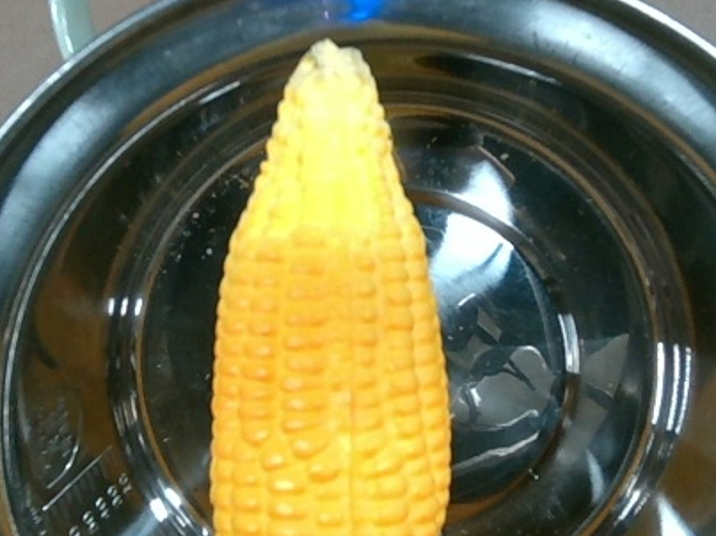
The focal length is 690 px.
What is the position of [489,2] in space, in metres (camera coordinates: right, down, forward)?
(0.028, -0.056, 0.144)

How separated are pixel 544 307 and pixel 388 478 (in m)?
0.134

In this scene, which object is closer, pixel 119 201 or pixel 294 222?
pixel 294 222

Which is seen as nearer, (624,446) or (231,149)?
(231,149)

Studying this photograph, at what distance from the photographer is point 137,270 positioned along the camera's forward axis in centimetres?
21.0

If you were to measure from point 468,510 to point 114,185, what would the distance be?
0.532 feet

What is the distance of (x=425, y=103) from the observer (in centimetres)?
18.8

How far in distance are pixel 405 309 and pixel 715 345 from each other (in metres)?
0.113

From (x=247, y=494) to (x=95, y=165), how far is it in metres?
0.083

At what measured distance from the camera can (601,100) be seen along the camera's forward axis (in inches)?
6.11

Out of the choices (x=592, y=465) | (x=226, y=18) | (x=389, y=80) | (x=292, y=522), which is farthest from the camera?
(x=592, y=465)

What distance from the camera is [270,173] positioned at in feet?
0.420

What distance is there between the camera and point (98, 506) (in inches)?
7.88

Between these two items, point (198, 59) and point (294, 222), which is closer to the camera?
point (294, 222)

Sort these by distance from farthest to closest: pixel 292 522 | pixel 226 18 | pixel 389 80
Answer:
pixel 389 80 > pixel 226 18 > pixel 292 522

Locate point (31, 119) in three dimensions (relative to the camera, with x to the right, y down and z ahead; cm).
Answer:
(-6.8, -3.1, 14.5)

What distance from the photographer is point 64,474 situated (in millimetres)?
193

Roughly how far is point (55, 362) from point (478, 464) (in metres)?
0.144

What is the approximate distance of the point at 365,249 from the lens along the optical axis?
4.74 inches

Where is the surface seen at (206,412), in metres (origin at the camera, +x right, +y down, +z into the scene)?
(-0.049, 0.048, 0.227)

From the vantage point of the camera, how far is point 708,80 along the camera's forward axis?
0.470 feet

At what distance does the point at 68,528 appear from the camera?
0.621 ft

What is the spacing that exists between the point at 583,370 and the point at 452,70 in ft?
0.383
